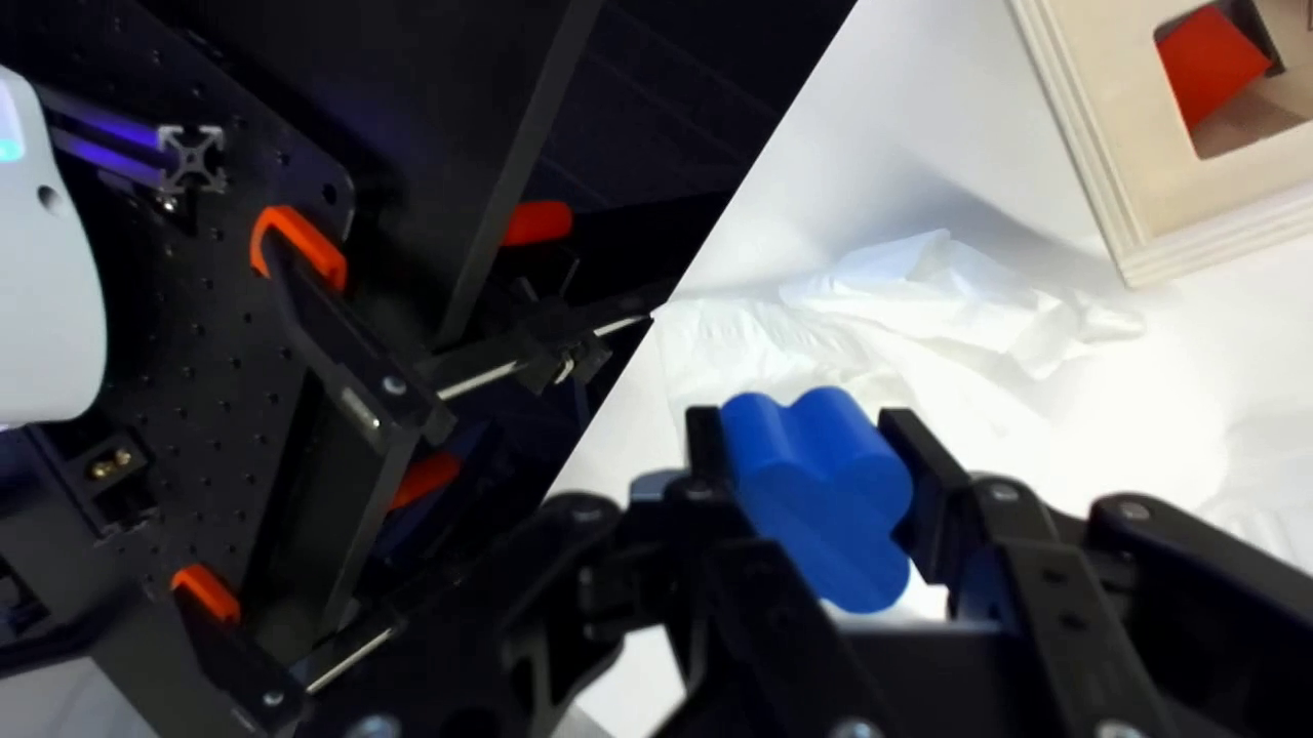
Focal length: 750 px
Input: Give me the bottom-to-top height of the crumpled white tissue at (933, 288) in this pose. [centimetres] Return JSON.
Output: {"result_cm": 4.9}
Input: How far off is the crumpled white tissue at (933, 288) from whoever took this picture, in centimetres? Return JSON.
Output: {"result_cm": 30.9}
